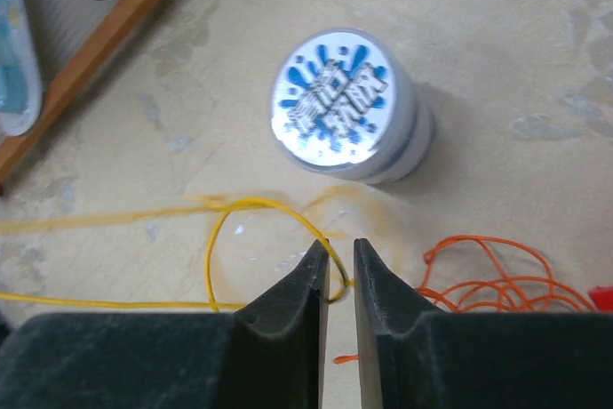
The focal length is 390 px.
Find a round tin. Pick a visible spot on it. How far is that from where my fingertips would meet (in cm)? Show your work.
Where the fingertips would meet: at (341, 245), depth ≈ 15.0 cm
Round tin: at (350, 115), depth ≈ 16.4 cm
Ahead = object depth − fingertip depth = 16.4 − 15.0 = 1.4 cm
Right of the fingertips ≈ 0.4 cm
Down from the fingertips ≈ -5.4 cm
Straight-line distance = √(ahead² + right² + down²) = √(1.4² + 0.4² + (-5.4)²) = 5.6 cm
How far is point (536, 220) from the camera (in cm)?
19.9
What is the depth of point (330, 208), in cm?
24.4
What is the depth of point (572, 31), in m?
0.19
